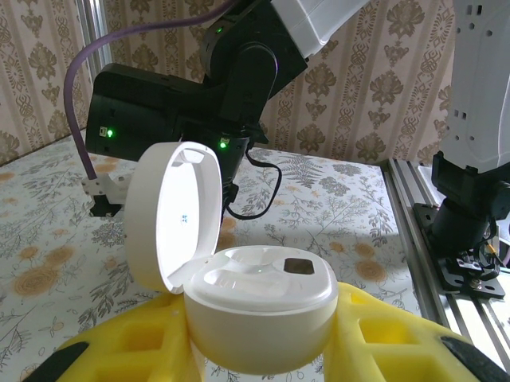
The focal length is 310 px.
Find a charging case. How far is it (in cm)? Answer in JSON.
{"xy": [260, 302], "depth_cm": 6.9}
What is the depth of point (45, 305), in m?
0.320
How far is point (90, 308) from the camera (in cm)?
32.2
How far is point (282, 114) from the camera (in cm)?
73.5
